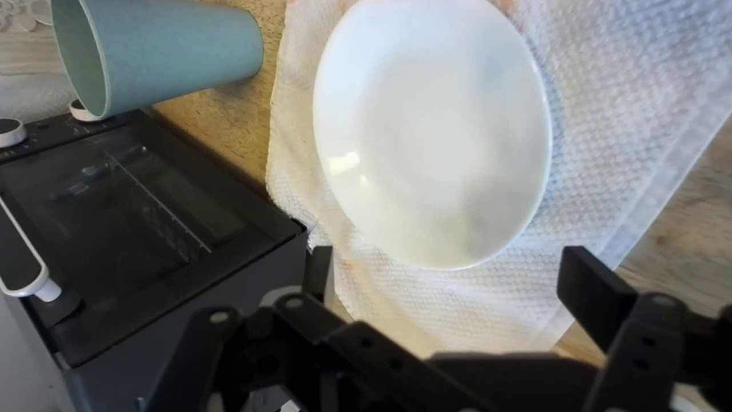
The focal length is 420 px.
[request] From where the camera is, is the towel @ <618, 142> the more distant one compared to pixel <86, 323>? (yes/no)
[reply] no
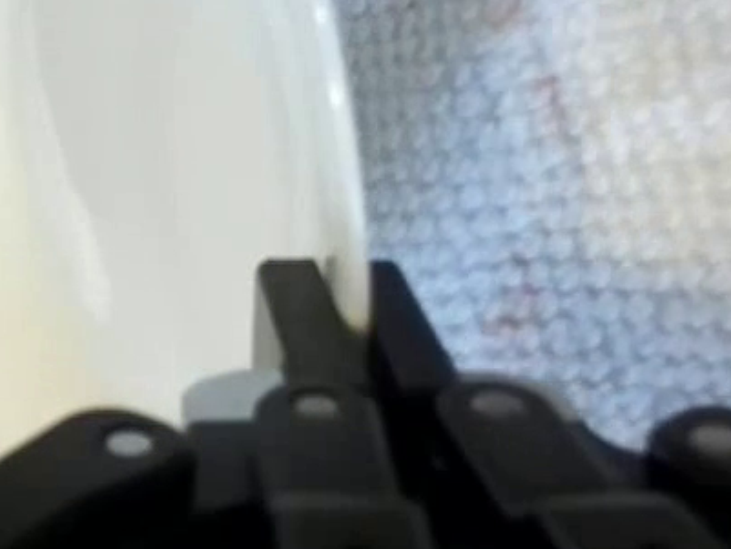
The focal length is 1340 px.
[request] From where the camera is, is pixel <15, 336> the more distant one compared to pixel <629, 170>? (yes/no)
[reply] yes
